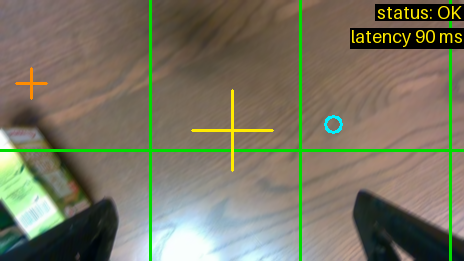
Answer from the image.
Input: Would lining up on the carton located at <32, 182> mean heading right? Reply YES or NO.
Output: NO
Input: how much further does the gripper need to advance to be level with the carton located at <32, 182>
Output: 0.119m more.
